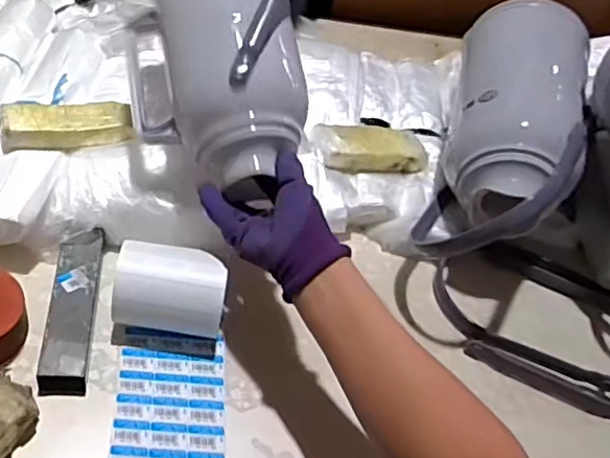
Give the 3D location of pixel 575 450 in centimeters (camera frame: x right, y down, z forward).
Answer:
(25.7, 21.9, 67.3)

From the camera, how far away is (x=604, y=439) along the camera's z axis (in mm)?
685

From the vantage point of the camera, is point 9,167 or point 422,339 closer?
point 9,167

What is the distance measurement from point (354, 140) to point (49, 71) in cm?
41.3

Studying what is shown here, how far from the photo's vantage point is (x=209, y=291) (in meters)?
0.60

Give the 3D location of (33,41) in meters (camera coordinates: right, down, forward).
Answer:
(-0.392, -0.274, 0.838)

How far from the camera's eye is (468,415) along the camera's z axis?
0.47 metres

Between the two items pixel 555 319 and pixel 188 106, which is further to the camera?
pixel 555 319

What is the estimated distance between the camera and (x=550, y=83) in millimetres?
822

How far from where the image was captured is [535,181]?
69.6cm

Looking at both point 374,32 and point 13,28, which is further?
point 374,32

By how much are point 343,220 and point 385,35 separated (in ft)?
1.88

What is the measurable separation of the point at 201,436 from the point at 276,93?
35.2 cm

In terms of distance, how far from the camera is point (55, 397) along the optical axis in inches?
22.03

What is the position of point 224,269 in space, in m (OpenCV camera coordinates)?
(-0.083, 0.040, 0.611)

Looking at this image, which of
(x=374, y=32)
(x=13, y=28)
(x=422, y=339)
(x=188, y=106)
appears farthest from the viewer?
(x=374, y=32)

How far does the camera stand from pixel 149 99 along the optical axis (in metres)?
0.80

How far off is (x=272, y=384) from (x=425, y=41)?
0.77 meters

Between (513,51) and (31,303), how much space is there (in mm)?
661

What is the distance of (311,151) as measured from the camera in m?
0.76

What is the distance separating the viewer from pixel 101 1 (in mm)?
972

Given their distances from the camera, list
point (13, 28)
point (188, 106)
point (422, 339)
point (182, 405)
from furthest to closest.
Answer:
point (13, 28) → point (422, 339) → point (188, 106) → point (182, 405)

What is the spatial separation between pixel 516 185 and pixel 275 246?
291 mm
